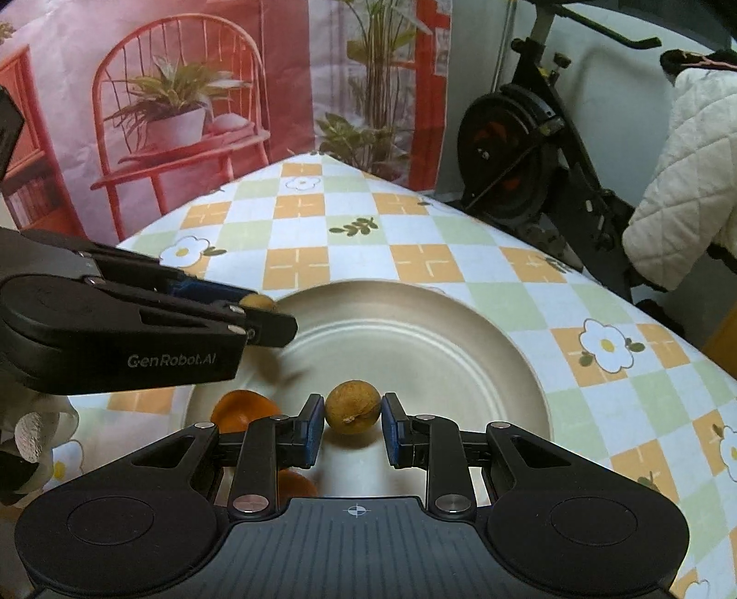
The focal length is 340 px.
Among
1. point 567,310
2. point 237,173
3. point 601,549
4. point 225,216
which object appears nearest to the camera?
point 601,549

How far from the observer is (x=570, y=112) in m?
0.88

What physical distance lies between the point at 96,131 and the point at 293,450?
0.86 meters

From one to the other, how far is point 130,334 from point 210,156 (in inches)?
31.96

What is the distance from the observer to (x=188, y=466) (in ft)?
0.21

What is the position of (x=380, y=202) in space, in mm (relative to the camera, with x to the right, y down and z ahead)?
(30, -135, 367)

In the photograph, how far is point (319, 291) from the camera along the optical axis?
0.748 feet

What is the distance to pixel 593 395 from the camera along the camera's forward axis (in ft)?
0.65

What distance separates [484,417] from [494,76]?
1.45 m

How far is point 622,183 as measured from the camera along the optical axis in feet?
2.69

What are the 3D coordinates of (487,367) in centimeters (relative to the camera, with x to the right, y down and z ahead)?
(8.1, 2.7, 19.9)

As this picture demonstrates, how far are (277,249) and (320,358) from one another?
0.14 metres

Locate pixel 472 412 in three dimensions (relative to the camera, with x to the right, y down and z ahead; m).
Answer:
(0.069, 0.052, 0.186)

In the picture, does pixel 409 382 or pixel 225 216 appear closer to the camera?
pixel 409 382

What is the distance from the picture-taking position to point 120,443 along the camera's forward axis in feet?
0.58

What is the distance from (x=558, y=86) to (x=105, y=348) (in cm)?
141.5

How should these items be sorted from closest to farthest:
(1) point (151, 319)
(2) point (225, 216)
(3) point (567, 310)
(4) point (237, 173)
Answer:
1. (1) point (151, 319)
2. (3) point (567, 310)
3. (2) point (225, 216)
4. (4) point (237, 173)

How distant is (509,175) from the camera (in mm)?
982

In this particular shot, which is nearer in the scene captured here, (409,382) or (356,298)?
(409,382)

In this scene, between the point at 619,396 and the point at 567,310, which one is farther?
the point at 567,310

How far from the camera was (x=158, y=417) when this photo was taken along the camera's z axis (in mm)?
191

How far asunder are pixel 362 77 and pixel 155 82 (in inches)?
19.48

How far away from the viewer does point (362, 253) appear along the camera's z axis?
11.78 inches
